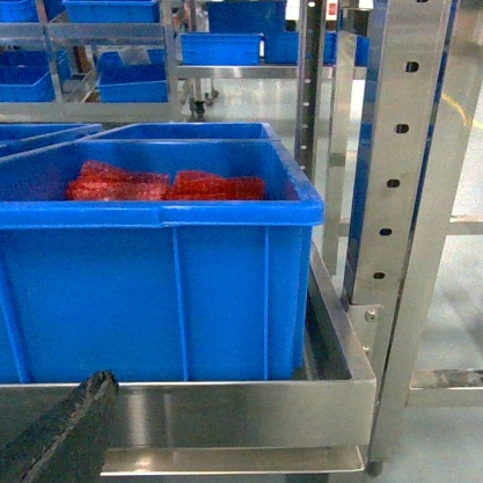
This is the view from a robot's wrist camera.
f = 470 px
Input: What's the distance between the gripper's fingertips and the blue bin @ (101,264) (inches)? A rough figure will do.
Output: 11 in.
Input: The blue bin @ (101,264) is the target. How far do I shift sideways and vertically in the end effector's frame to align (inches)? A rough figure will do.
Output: 5 in to the left; 4 in down.
